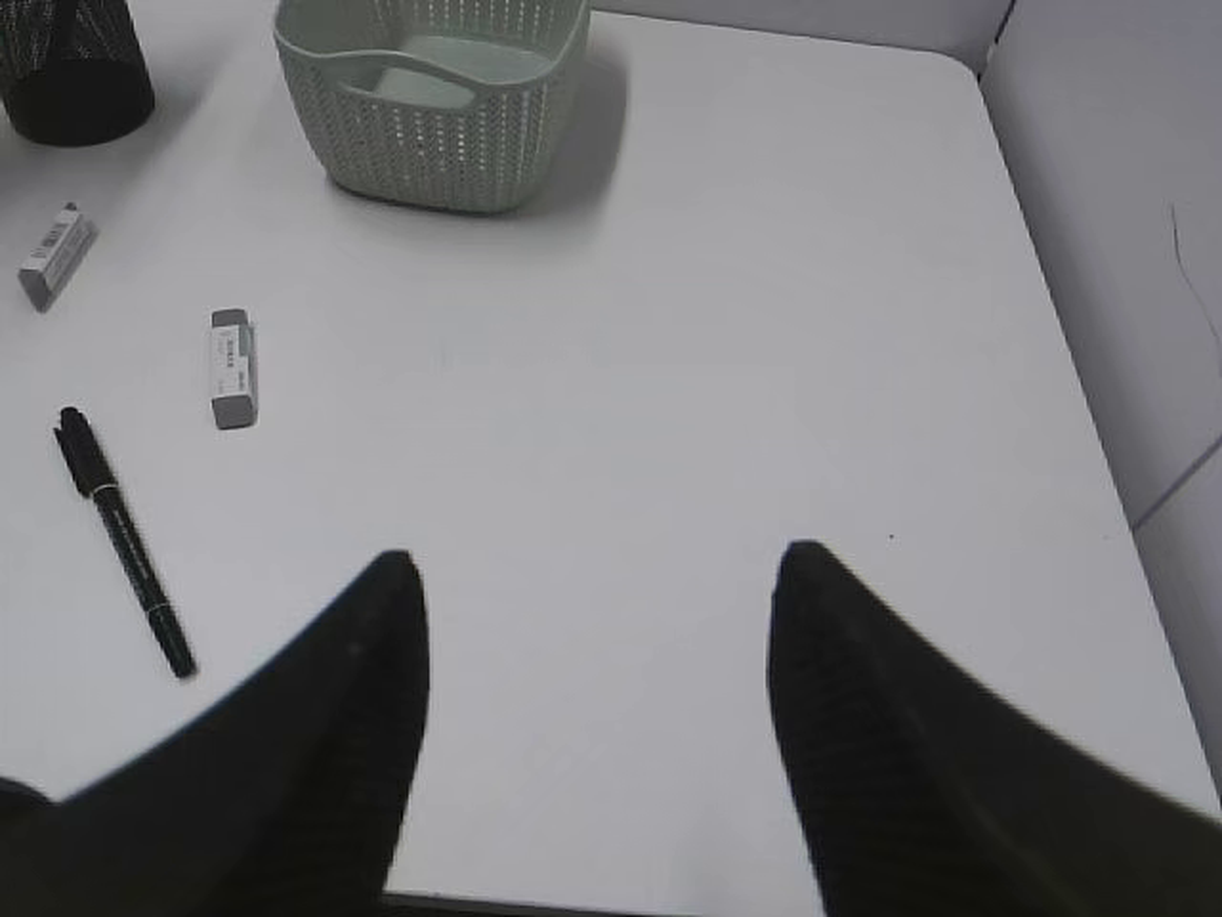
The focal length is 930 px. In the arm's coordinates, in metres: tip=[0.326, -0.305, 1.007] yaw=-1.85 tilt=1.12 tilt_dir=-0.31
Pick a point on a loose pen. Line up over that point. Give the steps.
Loose pen: pixel (125, 543)
Going straight down, the gripper lands: below the picture
Gap right in the picture ≈ -0.165 m
Gap up in the picture ≈ 0.140 m
Picture right, in the arm's axes = (cos(yaw), sin(yaw)) = (cos(-1.85), sin(-1.85)) = (-0.276, -0.961)
Picture up, in the arm's axes = (-sin(yaw), cos(yaw)) = (0.961, -0.276)
Move = gap right × picture right + gap up × picture up = -0.165 × (-0.276, -0.961) + 0.140 × (0.961, -0.276) = (0.180, 0.120) m
New position = tip + move = (0.326, -0.305) + (0.180, 0.120) = (0.506, -0.185) m
Distance to move = √(0.180² + 0.120²) = 0.216 m
Lined up before the move (within 0.02 m)? 0.216 ≥ 0.02, so no
